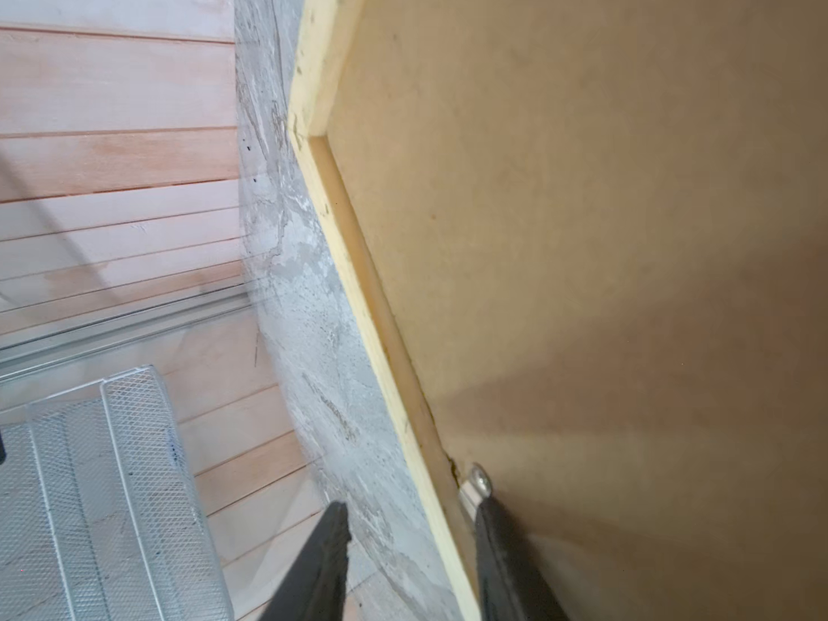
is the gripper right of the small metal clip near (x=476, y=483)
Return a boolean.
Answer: False
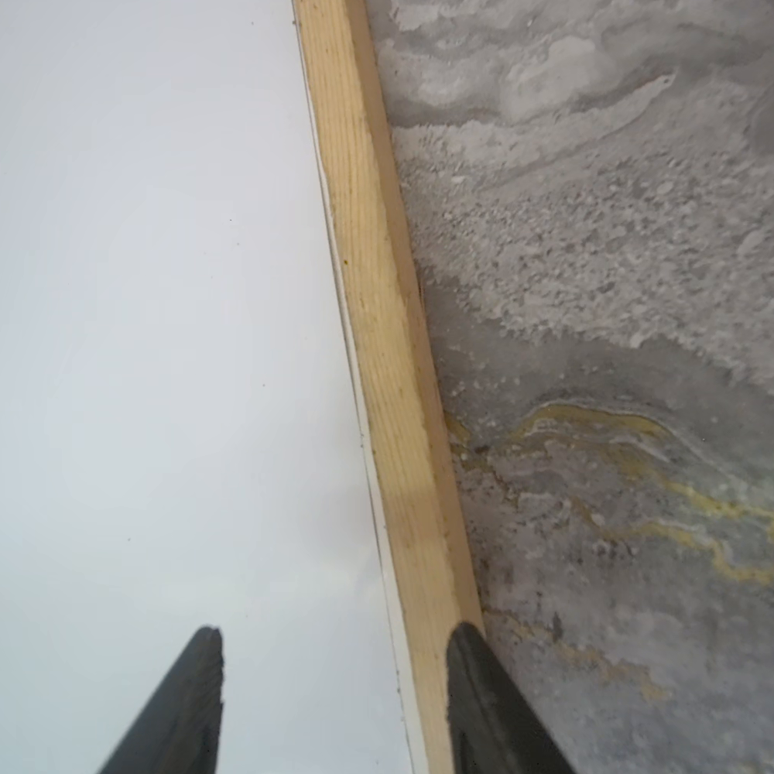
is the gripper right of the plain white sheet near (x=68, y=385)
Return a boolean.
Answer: True
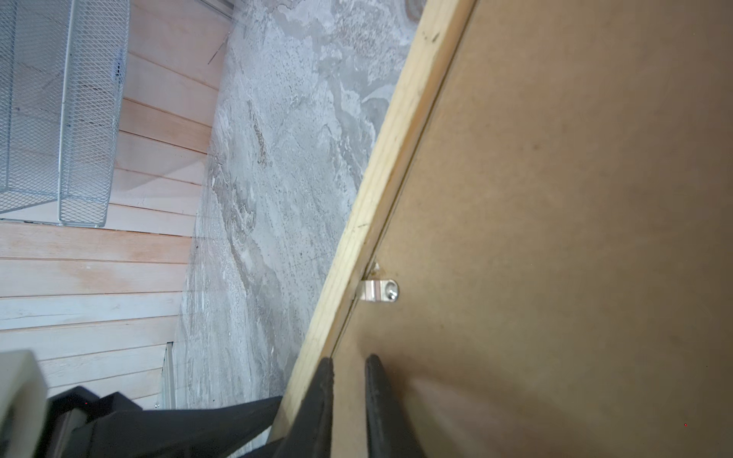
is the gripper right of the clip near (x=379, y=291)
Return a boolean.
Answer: False
